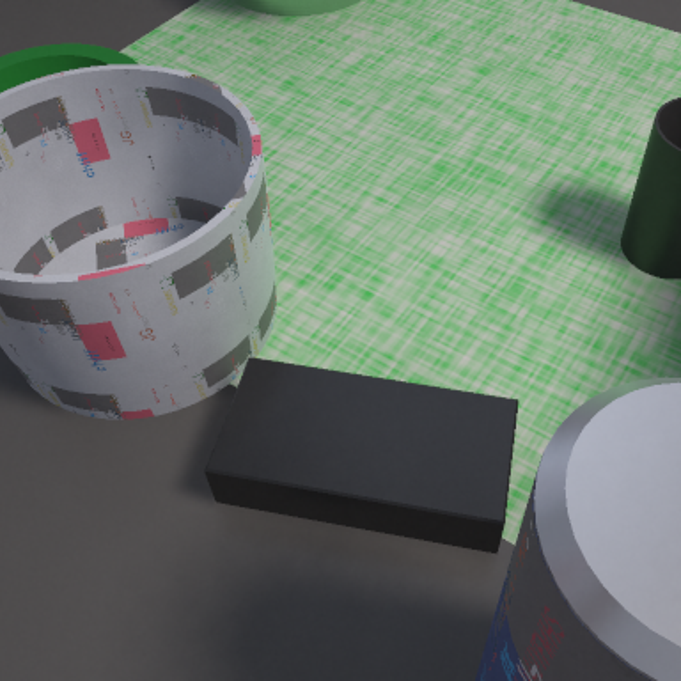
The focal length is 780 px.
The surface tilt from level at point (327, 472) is 0°.
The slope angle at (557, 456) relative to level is 45°.
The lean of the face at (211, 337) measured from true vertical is 3°.
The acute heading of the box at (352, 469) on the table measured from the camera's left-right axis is 13°.
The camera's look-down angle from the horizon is 51°.
